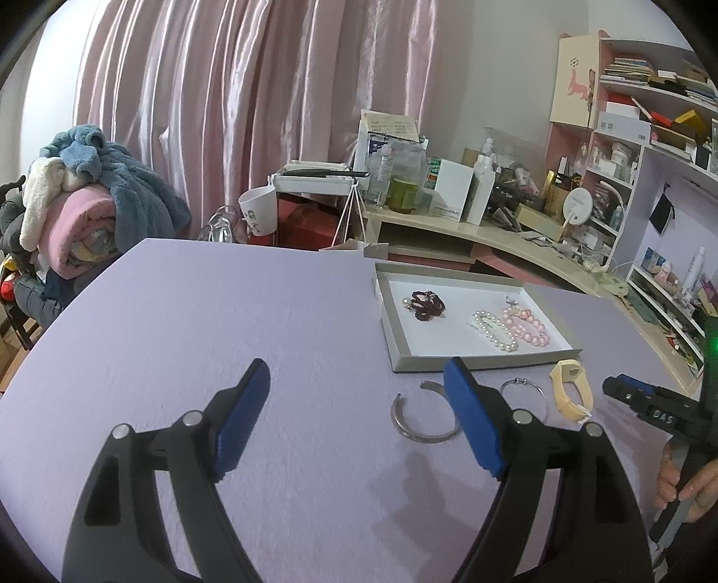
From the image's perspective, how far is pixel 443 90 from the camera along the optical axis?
2.832 feet

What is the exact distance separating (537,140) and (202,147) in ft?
4.868

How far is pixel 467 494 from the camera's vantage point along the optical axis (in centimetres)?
16.5

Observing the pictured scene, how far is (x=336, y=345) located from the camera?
0.295 meters

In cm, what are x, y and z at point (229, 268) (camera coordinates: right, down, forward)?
(-19.7, -3.7, 38.9)

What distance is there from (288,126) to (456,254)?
0.767 metres

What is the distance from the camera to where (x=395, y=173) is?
2.486ft

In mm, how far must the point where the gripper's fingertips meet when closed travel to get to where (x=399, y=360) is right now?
138

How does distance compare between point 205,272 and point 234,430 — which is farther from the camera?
point 205,272

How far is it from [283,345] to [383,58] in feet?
3.576

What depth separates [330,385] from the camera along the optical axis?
9.80 inches

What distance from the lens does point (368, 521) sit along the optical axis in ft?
0.476

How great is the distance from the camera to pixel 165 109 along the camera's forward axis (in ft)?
2.351

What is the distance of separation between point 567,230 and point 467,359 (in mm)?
1056

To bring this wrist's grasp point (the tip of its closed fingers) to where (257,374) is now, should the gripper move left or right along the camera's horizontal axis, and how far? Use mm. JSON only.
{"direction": "left", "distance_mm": 38}

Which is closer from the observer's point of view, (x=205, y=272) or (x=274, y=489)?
(x=274, y=489)

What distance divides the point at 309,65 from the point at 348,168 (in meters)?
0.431

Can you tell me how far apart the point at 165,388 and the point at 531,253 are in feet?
3.095

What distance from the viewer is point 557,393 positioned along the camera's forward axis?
0.249m

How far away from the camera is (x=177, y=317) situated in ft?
0.923

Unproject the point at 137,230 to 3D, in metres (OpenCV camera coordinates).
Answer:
(-0.691, -0.195, 0.644)

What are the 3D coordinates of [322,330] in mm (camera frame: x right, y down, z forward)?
(-40, 42, 310)

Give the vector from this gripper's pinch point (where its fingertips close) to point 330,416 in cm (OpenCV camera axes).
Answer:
(-2.4, 7.1, 8.9)

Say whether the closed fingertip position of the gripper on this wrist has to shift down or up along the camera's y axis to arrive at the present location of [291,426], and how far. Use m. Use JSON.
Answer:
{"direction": "down", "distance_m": 0.076}

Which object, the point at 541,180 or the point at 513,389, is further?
the point at 541,180

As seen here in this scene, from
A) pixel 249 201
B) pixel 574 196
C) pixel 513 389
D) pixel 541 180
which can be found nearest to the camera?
pixel 513 389

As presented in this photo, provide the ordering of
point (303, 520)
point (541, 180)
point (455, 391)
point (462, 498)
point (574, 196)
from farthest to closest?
point (541, 180) > point (574, 196) > point (462, 498) > point (303, 520) > point (455, 391)
